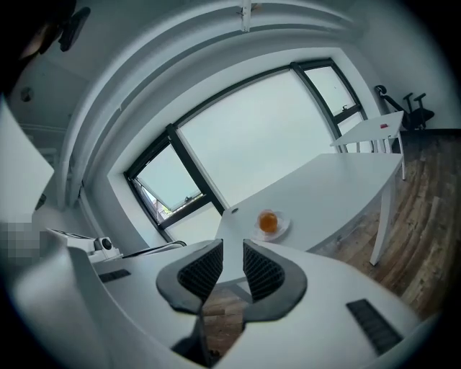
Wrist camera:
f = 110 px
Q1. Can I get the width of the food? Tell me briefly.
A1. The span of the food from edge to edge is 6.0 centimetres.

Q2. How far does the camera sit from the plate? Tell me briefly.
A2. Seen from the camera, the plate lies at a depth of 35.4 centimetres.

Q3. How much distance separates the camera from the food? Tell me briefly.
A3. The food lies at roughly 33.8 centimetres from the camera.

